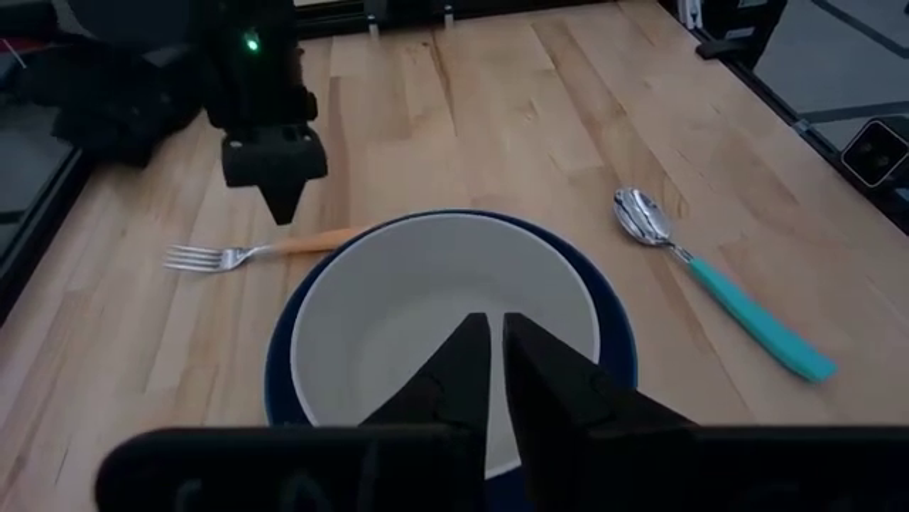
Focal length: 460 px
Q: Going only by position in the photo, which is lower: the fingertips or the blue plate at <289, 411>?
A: the blue plate at <289, 411>
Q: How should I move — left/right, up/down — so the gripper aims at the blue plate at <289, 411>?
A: 0.094 meters left; 0.092 meters down
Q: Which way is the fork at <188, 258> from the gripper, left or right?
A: left
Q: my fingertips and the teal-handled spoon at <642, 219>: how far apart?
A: 0.291 meters
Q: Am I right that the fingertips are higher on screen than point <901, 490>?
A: yes
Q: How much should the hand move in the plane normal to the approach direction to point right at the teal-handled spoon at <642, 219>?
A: 0.134 meters right; 0.038 meters down
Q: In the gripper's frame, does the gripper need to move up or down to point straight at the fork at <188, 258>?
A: down
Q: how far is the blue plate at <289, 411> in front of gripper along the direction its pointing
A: 0.090 meters
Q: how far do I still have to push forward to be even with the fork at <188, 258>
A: 0.250 meters
